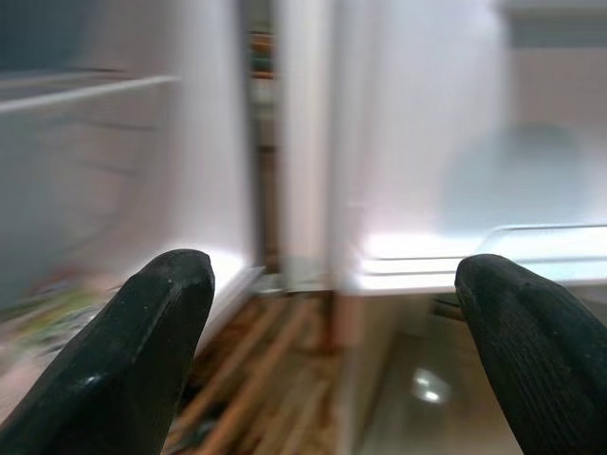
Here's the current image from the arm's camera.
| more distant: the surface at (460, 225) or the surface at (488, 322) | the surface at (460, 225) |
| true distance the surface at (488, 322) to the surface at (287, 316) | 33.4 cm |
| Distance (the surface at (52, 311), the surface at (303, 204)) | 22.6 cm |
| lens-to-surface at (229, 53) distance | 31.7 cm |
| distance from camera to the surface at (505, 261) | 8.9 cm |
